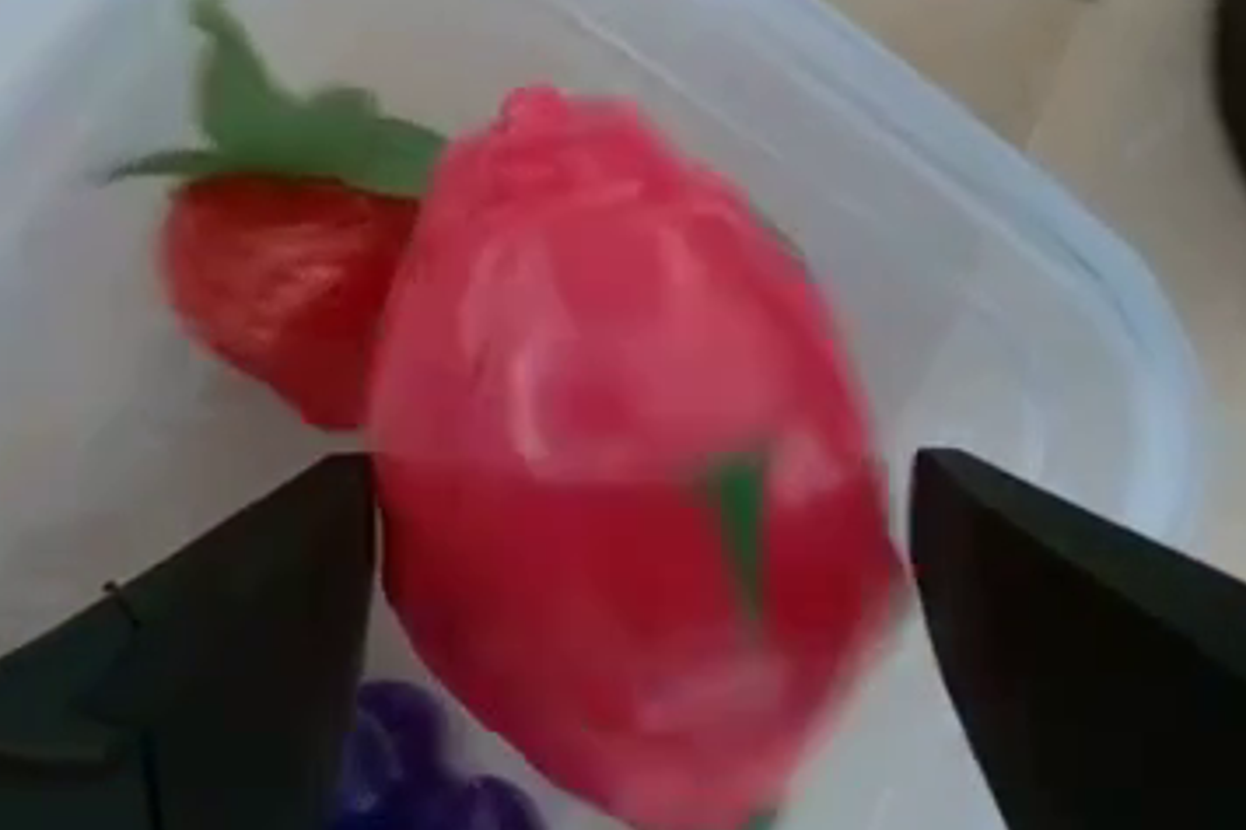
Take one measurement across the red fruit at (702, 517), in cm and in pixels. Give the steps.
Real size ≈ 5.0 cm
Edges: (385, 311), (884, 635)
Apparent size = √((884 − 385)² + (635 − 311)²) = 595 px
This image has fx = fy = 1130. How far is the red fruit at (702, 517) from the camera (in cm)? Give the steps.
Depth = focal length × real size ÷ apparent size = 1130 × 5.0 ÷ 595 = 9.5 cm
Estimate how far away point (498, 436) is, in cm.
8.8
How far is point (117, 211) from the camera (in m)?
0.143
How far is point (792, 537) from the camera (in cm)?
8.8
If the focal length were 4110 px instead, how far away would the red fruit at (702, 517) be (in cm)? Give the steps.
Depth = focal length × real size ÷ apparent size = 4110 × 5.0 ÷ 595 = 34.5 cm
